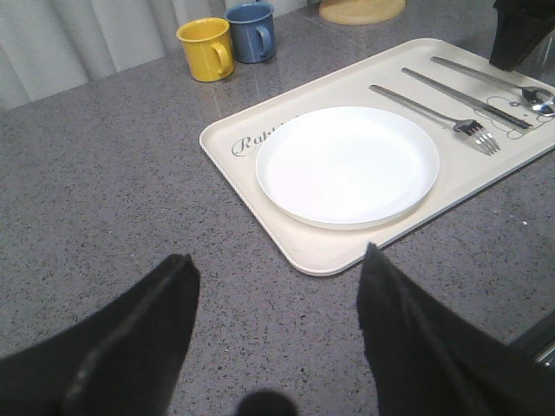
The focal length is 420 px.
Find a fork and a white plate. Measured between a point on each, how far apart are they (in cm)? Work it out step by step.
Fork: pixel (469, 127), depth ≈ 45.6 cm
White plate: pixel (342, 168), depth ≈ 44.4 cm
Difference in the image plane ≈ 14.4 cm
Depth difference = 45.6 - 44.4 = 1.2 cm
Straight-line distance = sqrt(difference in the image plane^2 + depth difference^2) = sqrt(14.4^2 + 1.2^2) = 14.4 cm
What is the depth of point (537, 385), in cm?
6.5
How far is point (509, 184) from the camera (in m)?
0.402
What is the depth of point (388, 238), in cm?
36.6
